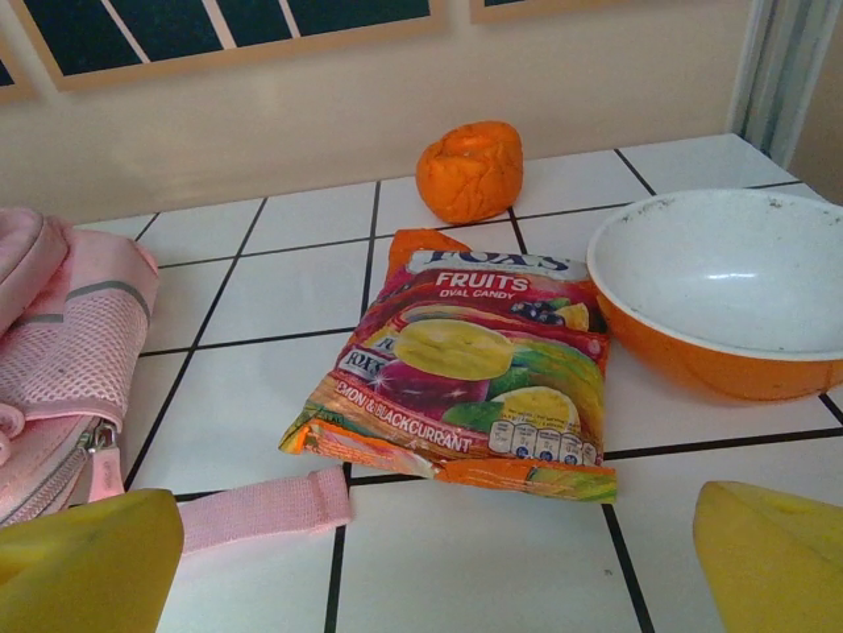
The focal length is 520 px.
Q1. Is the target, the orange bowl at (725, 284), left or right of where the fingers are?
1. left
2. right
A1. 2.

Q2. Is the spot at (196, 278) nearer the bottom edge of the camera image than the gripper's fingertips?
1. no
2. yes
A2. 1.

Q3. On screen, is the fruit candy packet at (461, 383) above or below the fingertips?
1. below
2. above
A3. 2.

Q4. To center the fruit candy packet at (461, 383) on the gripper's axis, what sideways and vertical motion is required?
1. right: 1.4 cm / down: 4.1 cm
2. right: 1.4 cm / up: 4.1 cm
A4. 1.

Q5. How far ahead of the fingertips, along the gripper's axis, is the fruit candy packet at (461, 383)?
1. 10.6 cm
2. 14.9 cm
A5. 1.

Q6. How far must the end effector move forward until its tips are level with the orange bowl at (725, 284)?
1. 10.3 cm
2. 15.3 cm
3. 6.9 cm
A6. 2.

